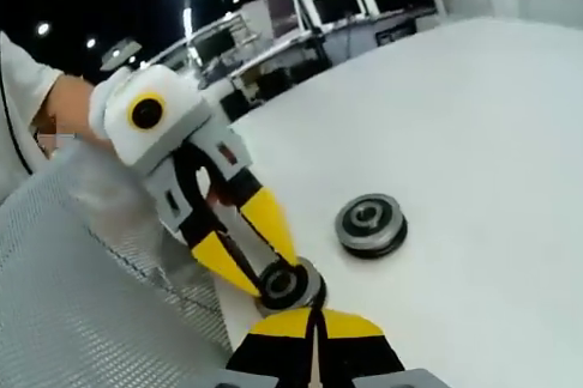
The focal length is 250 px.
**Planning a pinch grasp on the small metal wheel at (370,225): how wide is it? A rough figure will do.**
4 cm

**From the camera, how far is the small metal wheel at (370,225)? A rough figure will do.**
14 cm

